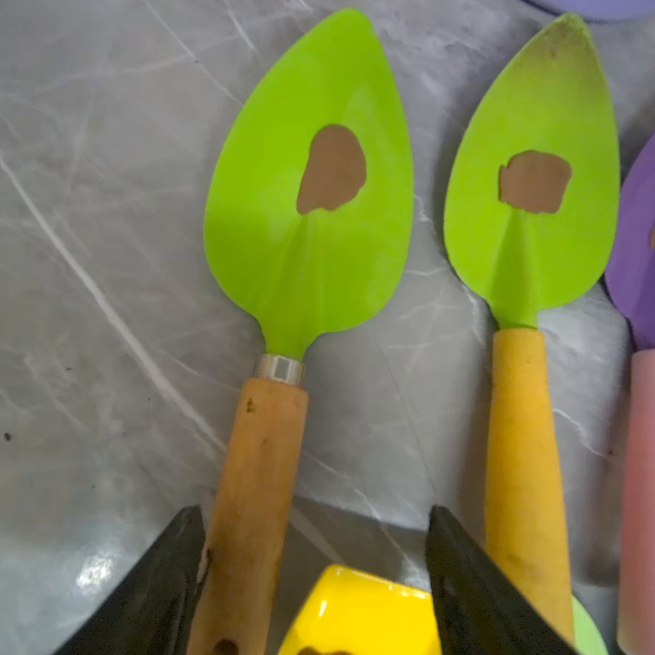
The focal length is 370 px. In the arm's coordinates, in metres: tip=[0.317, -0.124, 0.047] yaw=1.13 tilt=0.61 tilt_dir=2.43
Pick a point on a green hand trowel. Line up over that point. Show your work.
Green hand trowel: at (309, 206)
Spot straight below the gripper: (294, 488)
Offset right in the image ≈ 0.004 m
Offset up in the image ≈ 0.094 m
Image right, in the arm's axes = (cos(yaw), sin(yaw)) = (cos(1.13), sin(1.13)) = (0.427, 0.904)
Image up, in the arm's axes = (-sin(yaw), cos(yaw)) = (-0.904, 0.427)
Move = offset right × image right + offset up × image up = 0.004 × (0.427, 0.904) + 0.094 × (-0.904, 0.427) = (-0.083, 0.044) m
New position = tip + move = (0.317, -0.124) + (-0.083, 0.044) = (0.234, -0.080) m
Length of the move = √((-0.083)² + 0.044²) = 0.094 m
Lined up before moving (within 0.02 m)? 0.094 ≥ 0.02, so no
